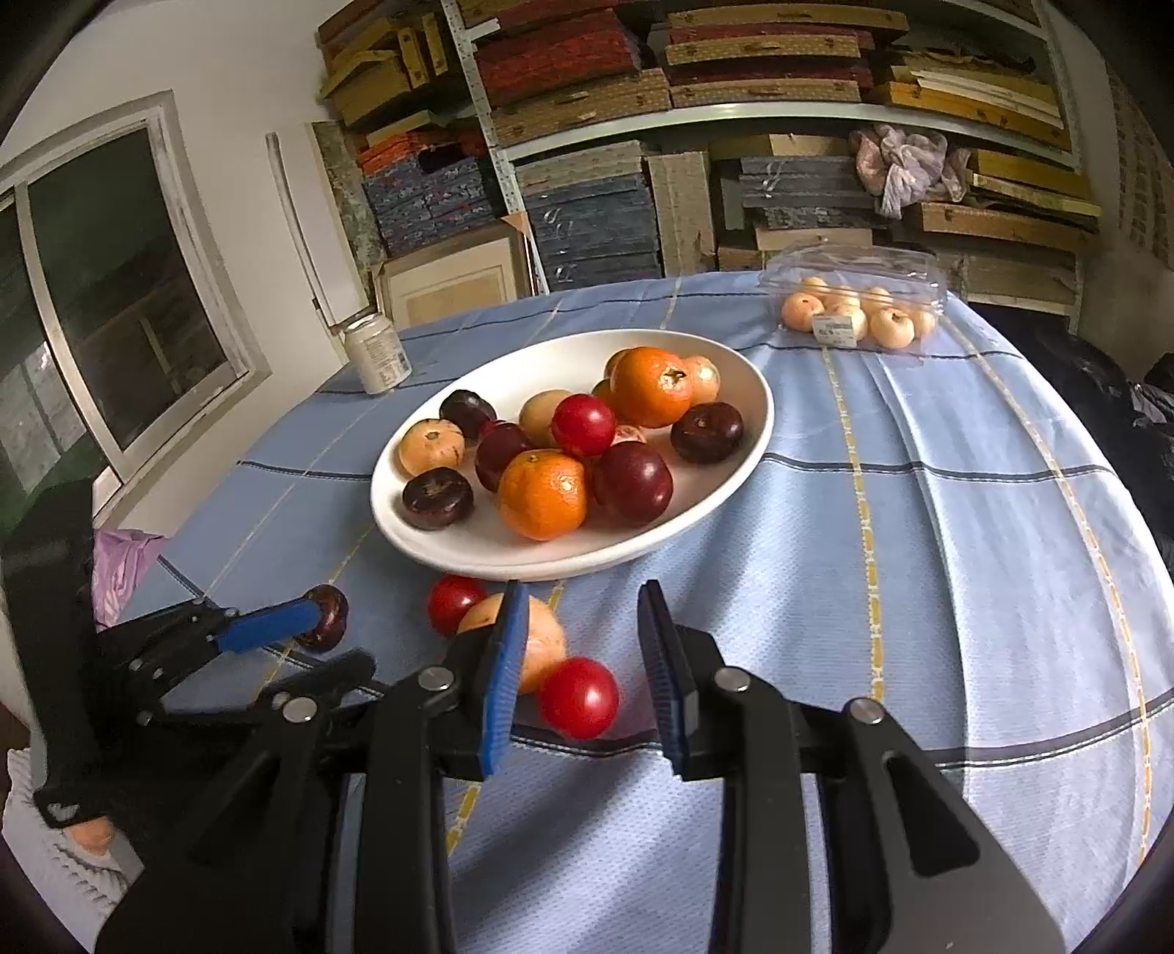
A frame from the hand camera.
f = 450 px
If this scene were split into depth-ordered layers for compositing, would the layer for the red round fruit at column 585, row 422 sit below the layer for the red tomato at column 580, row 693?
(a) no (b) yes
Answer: b
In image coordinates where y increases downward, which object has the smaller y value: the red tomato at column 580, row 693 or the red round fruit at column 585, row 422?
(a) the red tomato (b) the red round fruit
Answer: b
